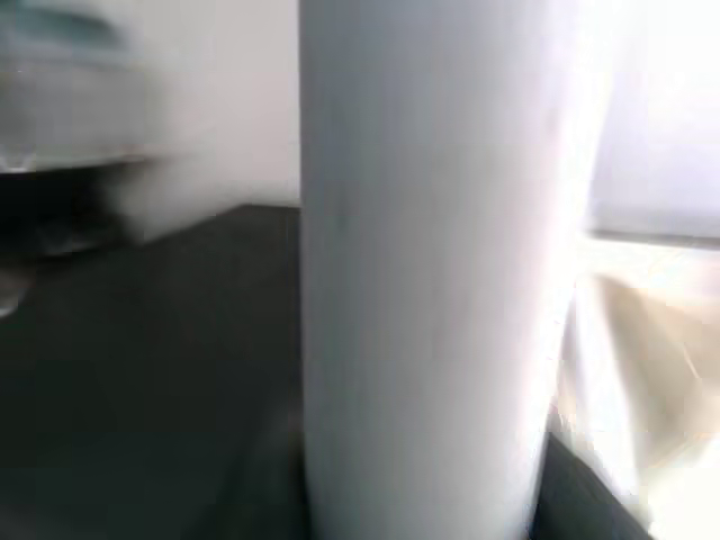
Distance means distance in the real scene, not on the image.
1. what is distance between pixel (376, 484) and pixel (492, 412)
Approx. 0.8 inches.
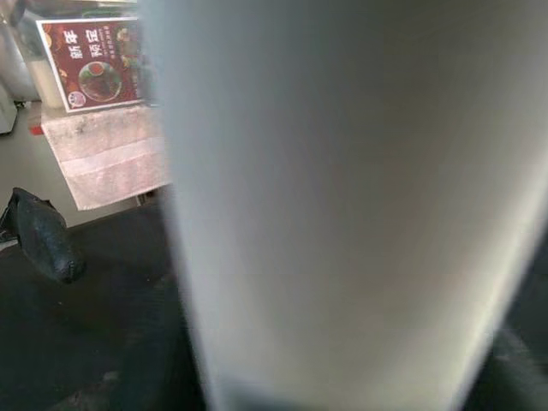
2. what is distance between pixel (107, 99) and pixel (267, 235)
Approx. 29.0 inches.
